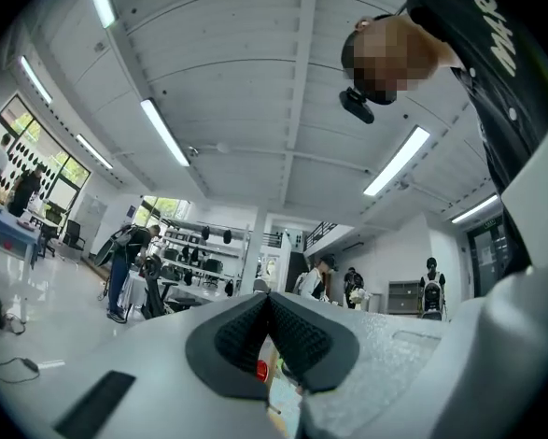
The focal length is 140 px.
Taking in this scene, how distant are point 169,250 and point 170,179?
1852mm

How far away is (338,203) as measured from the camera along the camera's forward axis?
3021 mm

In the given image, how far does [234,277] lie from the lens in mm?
2165

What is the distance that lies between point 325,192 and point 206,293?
2.964 m

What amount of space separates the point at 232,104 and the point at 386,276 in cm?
516.8

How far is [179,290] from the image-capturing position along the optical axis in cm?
198.1

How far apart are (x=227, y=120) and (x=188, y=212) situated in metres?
6.794

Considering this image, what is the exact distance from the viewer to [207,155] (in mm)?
2258

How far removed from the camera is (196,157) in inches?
91.32

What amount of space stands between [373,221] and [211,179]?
406.6cm

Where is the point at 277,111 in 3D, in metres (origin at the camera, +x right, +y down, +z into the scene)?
(0.055, -1.304, 1.466)

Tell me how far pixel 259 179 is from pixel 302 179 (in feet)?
2.689

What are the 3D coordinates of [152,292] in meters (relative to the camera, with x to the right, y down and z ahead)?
(-0.848, 0.517, 0.729)

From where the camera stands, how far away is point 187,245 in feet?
7.769

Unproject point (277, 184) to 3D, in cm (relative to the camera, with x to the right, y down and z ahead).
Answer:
(7.7, -70.4, 278.4)

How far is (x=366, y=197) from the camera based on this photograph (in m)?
2.641

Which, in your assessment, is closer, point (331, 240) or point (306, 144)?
point (306, 144)

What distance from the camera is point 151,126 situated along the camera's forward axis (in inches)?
64.35

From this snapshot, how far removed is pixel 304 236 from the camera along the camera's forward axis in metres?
7.919

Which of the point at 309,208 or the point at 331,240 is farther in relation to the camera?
the point at 331,240

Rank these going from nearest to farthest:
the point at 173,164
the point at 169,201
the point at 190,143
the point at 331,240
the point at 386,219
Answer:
the point at 190,143 < the point at 173,164 < the point at 386,219 < the point at 331,240 < the point at 169,201

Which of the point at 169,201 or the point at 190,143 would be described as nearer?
the point at 190,143

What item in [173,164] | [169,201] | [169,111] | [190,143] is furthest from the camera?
[169,201]
